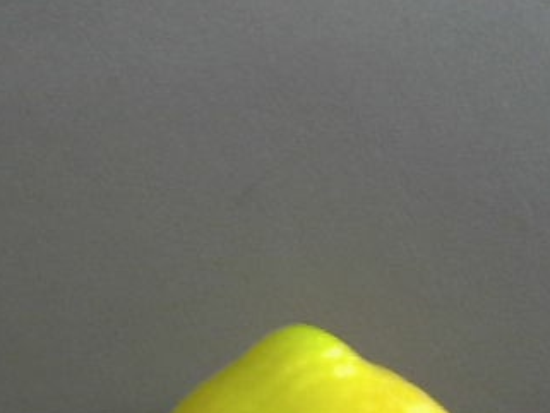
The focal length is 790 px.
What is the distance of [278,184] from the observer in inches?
6.77

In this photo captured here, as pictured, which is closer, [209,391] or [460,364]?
[209,391]

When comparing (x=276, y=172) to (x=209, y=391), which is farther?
(x=276, y=172)

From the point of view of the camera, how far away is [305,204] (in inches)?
6.80

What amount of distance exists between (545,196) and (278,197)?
58 mm

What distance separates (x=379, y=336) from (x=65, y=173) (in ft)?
0.248

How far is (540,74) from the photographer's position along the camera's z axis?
0.581 feet

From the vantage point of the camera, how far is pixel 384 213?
0.573 feet

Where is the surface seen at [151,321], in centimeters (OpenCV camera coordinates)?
(-2.6, 2.4, 17.0)

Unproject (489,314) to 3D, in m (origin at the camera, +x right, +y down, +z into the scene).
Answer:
(0.046, 0.023, 0.178)

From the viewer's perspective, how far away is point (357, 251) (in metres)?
0.174

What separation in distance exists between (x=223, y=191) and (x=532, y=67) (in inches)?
2.87

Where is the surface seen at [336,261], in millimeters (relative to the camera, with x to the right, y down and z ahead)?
(13, 12, 174)

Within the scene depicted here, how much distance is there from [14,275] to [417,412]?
87mm

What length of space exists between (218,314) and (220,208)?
0.023 metres

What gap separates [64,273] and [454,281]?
8.4 cm

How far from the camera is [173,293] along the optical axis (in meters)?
0.170

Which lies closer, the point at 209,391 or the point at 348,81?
the point at 209,391

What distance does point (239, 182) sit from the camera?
0.171m

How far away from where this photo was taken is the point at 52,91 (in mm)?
166

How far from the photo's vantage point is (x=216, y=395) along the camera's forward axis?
13.4 centimetres
